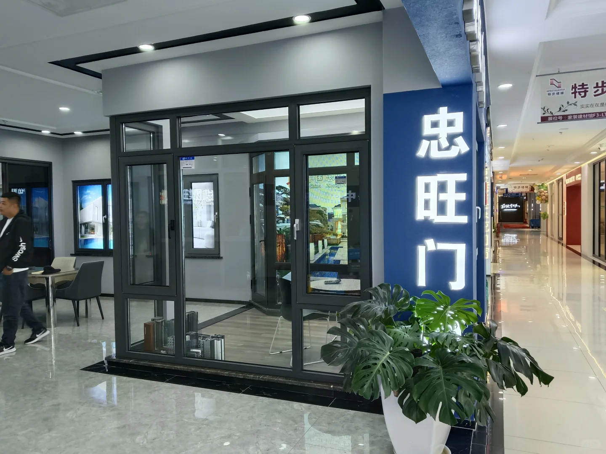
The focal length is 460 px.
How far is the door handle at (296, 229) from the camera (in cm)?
389.3
